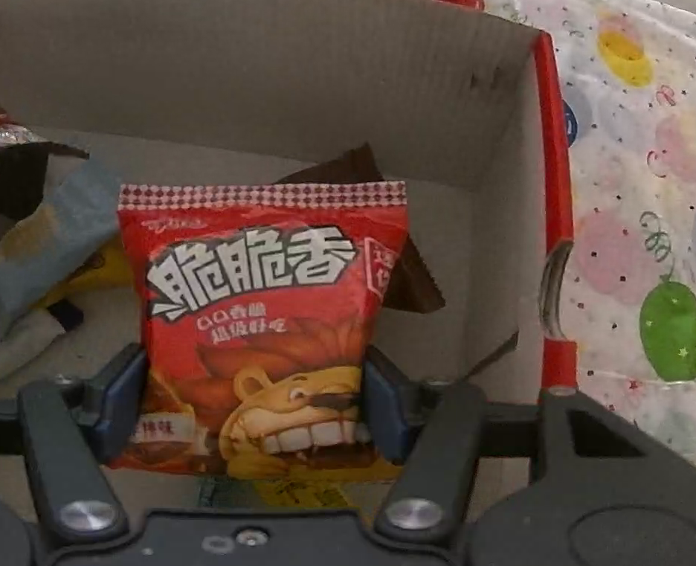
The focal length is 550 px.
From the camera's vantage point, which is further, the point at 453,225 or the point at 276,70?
the point at 453,225

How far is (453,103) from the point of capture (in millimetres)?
222

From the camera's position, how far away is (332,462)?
0.126 meters

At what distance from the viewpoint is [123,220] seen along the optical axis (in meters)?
0.151

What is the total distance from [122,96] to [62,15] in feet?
0.177

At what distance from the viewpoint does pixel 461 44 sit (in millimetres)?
194

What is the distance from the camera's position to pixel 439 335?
0.803 ft

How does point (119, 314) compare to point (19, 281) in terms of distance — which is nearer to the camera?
point (19, 281)

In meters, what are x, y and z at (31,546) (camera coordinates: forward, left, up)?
(0.048, 0.032, -0.030)

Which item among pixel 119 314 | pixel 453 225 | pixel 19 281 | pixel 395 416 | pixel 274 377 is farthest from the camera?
pixel 453 225

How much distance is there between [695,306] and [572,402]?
0.229 metres

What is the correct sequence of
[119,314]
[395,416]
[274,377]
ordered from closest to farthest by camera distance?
[395,416] < [274,377] < [119,314]

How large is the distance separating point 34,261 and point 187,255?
0.103m

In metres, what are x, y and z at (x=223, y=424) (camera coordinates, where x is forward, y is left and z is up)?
(0.125, 0.028, -0.034)

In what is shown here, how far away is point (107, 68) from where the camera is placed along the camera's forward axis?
0.228 meters

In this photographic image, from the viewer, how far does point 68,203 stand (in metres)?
0.212

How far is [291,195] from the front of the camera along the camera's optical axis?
0.164 m

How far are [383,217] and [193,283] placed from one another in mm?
60

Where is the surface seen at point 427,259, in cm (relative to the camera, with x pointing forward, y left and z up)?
(25.9, -3.7, 1.1)

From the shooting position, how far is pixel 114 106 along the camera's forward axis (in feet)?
0.826

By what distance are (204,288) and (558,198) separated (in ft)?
0.337

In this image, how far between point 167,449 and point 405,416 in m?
0.059

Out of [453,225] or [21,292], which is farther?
[453,225]
